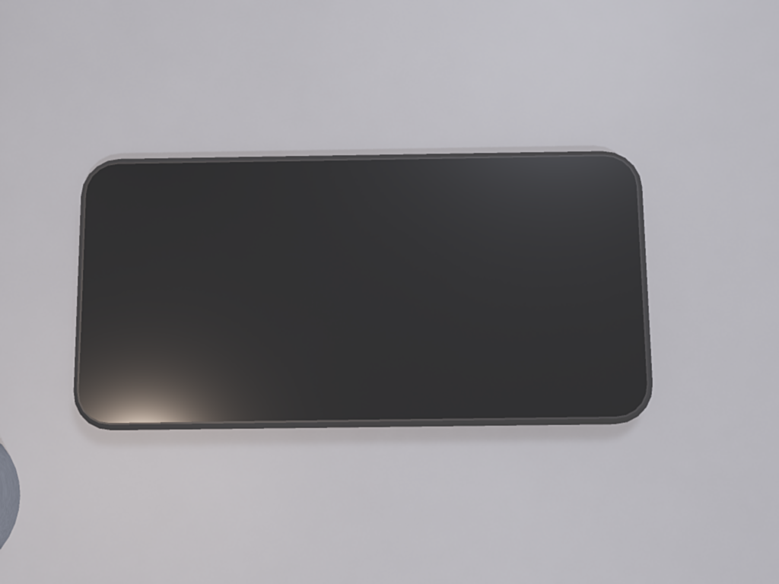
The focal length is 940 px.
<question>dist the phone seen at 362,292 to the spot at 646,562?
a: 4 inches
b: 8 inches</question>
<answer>a</answer>
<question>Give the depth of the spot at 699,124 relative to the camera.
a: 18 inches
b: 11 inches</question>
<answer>b</answer>
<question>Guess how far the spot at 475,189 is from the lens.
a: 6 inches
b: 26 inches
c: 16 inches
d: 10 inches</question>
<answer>d</answer>
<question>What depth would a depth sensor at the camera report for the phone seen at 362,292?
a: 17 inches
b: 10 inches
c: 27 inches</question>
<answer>b</answer>
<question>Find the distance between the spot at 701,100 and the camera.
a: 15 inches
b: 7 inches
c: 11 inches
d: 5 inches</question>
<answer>c</answer>
